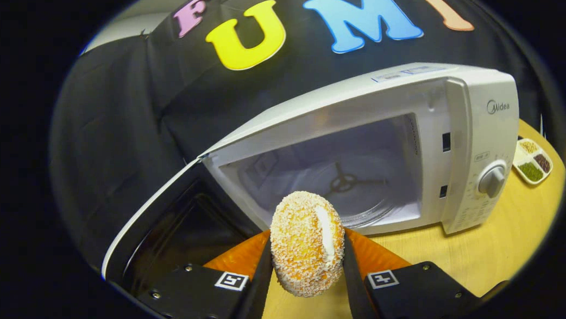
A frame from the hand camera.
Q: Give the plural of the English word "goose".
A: Geese
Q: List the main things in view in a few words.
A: Microwave, bread, gripper, letters, divided dish
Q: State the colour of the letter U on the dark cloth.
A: Yellow
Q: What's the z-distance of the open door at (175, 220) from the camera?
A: 159 mm.
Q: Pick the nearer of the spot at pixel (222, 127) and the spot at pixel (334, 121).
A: The spot at pixel (334, 121).
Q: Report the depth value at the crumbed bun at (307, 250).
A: 96 mm.
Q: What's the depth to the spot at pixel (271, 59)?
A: 499 mm.
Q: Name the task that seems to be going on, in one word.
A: Heating
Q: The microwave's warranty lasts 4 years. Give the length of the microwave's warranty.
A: 4 years
